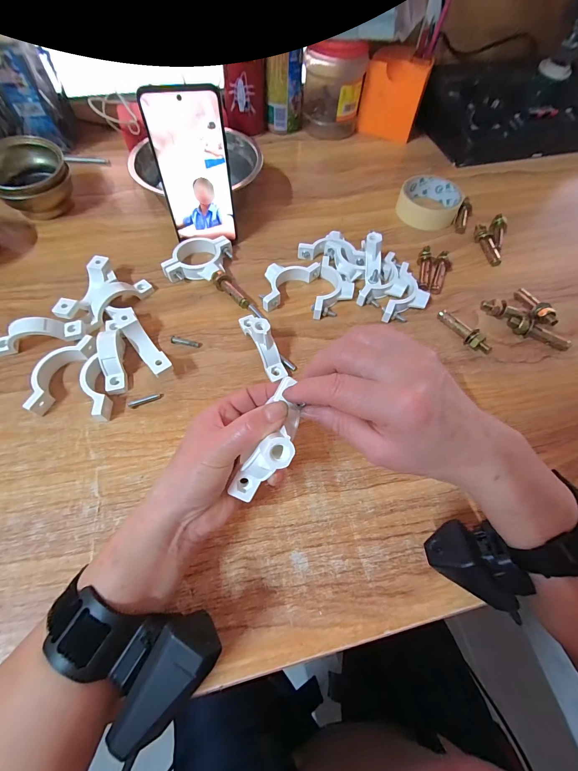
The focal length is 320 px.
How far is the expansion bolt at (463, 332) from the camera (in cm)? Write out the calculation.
Edge pixels: (436, 316), (491, 348)
Physical size: about 7.0 cm
Size in pixels = sqrt((491 - 436)^2 + (348 - 316)^2) = 64 px
Distance = focal length * physical size / size in pixels = 320 * 7.0 / 64 = 35.0 cm
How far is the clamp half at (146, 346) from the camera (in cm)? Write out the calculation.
Edge pixels: (115, 308), (163, 373)
Physical size: about 8.2 cm
Size in pixels = sqrt((163 - 115)^2 + (373 - 308)^2) = 81 px
Distance = focal length * physical size / size in pixels = 320 * 8.2 / 81 = 32.4 cm
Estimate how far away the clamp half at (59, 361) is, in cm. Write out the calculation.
Edge pixels: (86, 335), (28, 411)
Physical size: about 9.5 cm
Size in pixels = sqrt((86 - 28)^2 + (411 - 335)^2) = 96 px
Distance = focal length * physical size / size in pixels = 320 * 9.5 / 96 = 31.7 cm
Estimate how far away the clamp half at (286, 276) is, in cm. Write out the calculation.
Edge pixels: (262, 305), (319, 263)
Physical size: about 8.5 cm
Size in pixels = sqrt((319 - 262)^2 + (305 - 263)^2) = 71 px
Distance = focal length * physical size / size in pixels = 320 * 8.5 / 71 = 38.3 cm
